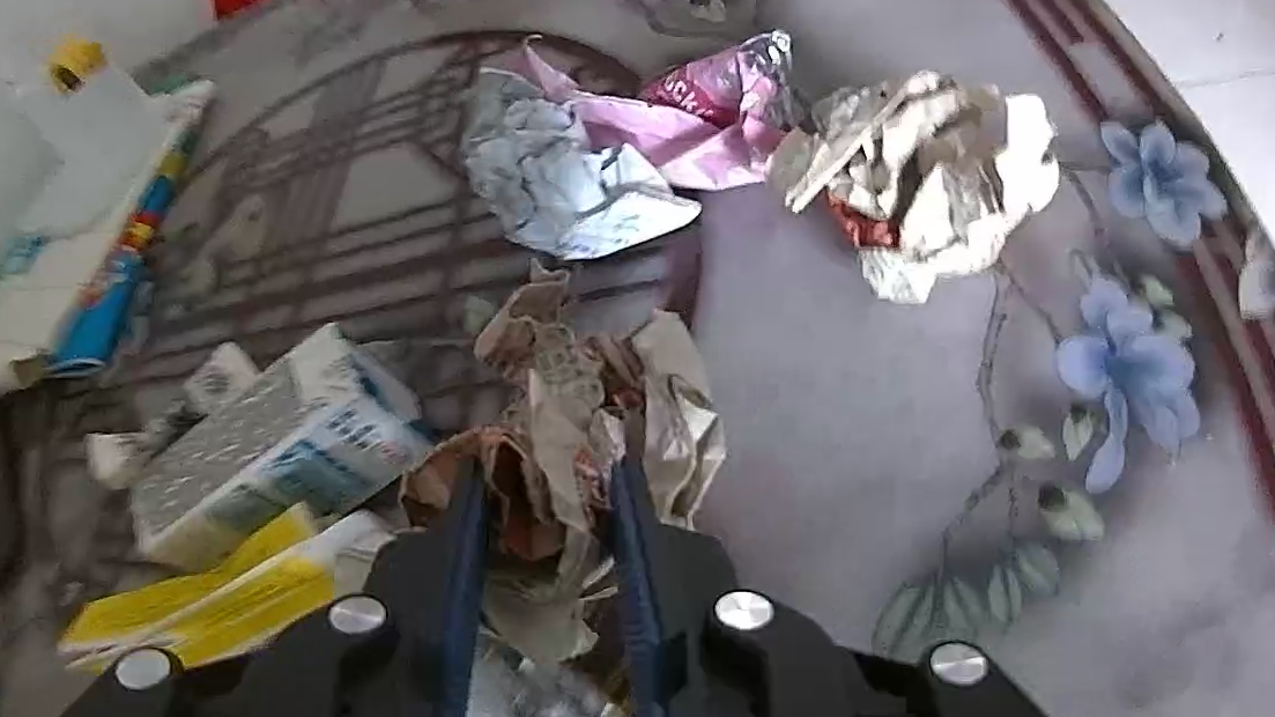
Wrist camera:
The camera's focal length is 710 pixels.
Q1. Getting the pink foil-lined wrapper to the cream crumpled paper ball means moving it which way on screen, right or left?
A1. right

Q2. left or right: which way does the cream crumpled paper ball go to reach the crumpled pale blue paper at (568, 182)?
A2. left

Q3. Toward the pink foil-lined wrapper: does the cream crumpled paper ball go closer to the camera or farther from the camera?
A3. farther

